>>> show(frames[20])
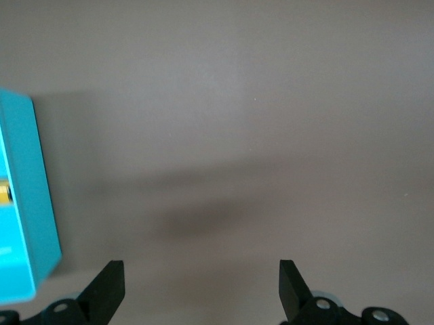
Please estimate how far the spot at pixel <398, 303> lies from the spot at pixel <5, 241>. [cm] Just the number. 77.8
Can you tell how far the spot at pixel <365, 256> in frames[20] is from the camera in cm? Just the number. 52.8
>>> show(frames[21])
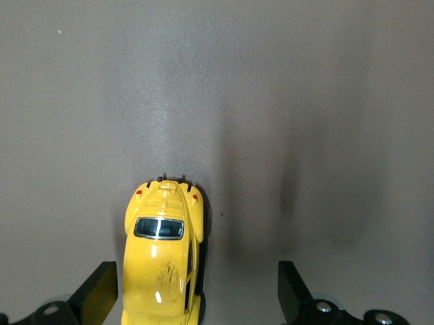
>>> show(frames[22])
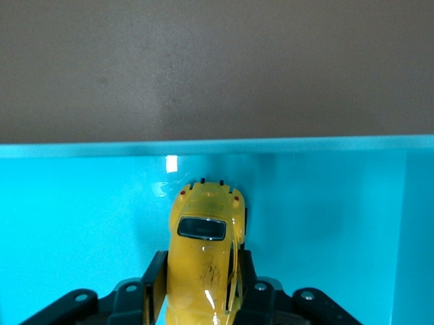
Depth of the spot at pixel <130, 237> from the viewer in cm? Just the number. 19.1
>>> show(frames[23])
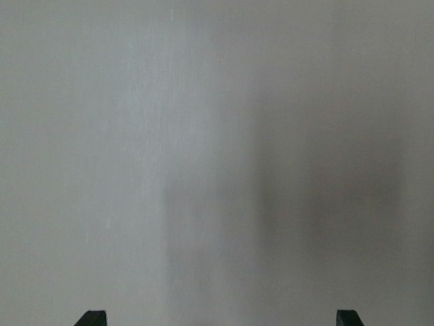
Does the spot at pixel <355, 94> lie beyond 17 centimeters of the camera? Yes
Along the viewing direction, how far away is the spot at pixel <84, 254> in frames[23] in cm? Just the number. 26.8
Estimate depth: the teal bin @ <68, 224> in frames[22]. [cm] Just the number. 18.8
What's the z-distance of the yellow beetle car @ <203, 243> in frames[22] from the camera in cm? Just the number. 13.6
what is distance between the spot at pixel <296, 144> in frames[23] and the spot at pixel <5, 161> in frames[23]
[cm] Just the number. 19.3
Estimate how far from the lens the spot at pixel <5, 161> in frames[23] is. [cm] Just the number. 26.6
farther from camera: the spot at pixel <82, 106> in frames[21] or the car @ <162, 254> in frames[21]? spot at pixel <82, 106> in frames[21]
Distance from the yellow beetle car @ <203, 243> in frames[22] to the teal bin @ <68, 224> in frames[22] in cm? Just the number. 11.4
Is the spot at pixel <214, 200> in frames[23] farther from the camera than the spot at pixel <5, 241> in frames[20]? No
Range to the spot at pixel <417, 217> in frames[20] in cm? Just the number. 52.1
